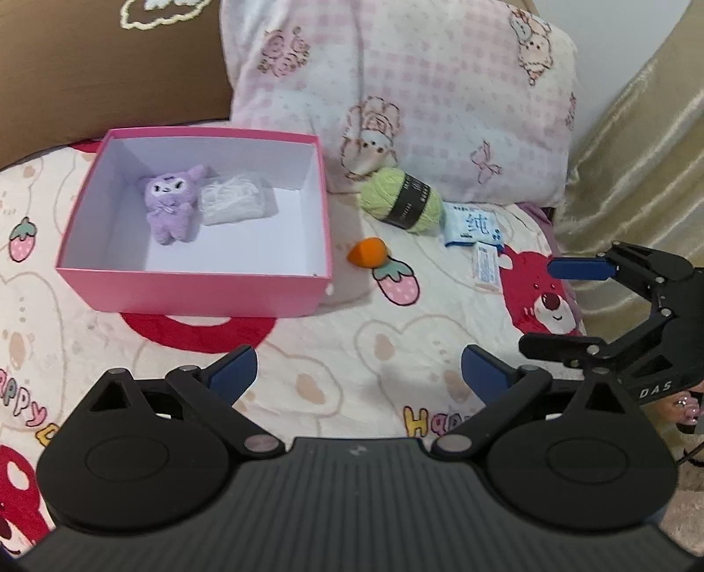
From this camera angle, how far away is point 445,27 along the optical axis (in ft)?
1.25

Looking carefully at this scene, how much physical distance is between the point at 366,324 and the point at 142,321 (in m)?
0.28

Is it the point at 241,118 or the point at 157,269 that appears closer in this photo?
the point at 157,269

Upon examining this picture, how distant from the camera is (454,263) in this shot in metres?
0.50

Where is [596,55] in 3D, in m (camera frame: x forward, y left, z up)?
(0.515, -0.606, 0.546)

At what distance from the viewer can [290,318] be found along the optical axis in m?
0.39

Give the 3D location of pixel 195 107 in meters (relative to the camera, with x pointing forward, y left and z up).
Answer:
(0.435, 0.257, 0.265)

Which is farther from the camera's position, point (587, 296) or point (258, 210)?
point (587, 296)

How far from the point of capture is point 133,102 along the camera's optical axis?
37.8cm

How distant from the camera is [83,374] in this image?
0.27 m

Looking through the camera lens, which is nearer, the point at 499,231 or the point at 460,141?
the point at 460,141

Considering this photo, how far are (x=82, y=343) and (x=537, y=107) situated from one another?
77.8cm

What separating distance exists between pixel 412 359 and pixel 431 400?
2.34 inches

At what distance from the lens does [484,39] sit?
398 millimetres

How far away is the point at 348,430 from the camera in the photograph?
1.088ft

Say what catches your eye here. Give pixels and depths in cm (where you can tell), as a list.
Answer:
- small white packet (486, 266): 49.5 cm
- white bag (233, 203): 40.6 cm
- purple plush (172, 203): 36.8 cm
- orange sponge (368, 253): 43.5 cm
- green yarn ball (401, 200): 44.9 cm
- gold curtain (638, 145)

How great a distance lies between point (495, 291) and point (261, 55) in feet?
1.63

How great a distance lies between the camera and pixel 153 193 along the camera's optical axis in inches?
14.41
